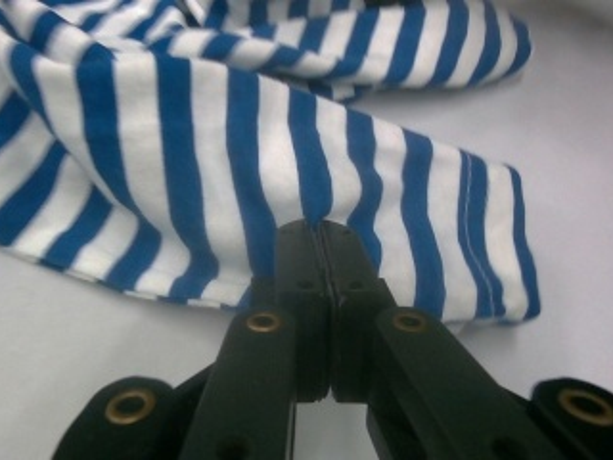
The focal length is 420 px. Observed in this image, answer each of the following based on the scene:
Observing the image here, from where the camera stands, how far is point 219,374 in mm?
55

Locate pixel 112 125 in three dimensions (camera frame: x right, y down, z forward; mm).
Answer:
(-47, -25, 97)

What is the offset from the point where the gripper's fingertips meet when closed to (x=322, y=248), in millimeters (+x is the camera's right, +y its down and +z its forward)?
(3, -3, -25)

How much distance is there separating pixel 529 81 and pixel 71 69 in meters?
0.209

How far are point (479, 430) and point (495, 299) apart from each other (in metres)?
0.066

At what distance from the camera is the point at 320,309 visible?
7.4 centimetres

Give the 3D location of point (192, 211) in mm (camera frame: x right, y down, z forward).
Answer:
(-28, -4, 99)

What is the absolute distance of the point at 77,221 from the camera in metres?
0.097

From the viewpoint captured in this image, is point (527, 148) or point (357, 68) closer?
point (357, 68)

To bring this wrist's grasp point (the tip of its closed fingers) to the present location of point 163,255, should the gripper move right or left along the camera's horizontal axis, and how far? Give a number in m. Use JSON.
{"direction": "left", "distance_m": 0.035}

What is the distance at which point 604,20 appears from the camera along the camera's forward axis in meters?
0.268

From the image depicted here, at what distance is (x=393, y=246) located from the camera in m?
0.108

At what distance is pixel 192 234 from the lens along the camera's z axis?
99 mm

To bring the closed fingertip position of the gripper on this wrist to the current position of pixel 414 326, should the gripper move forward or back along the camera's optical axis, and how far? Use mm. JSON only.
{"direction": "back", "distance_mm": 47}

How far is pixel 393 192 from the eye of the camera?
0.116 m

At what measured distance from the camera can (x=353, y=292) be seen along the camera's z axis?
7.2 cm

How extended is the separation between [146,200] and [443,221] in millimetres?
78

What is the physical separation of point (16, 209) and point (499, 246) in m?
0.126

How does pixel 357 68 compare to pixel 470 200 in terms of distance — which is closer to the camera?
pixel 470 200

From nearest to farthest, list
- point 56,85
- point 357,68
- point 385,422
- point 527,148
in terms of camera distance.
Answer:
point 385,422 < point 56,85 < point 357,68 < point 527,148

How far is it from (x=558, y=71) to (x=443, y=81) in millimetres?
86

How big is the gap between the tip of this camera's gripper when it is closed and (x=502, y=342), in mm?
73

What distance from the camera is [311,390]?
7.8 centimetres

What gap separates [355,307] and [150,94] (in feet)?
0.231

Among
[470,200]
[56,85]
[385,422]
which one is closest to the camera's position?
[385,422]

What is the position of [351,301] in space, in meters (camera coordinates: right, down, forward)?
(0.007, 0.012, 0.071)

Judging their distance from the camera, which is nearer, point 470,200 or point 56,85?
point 56,85
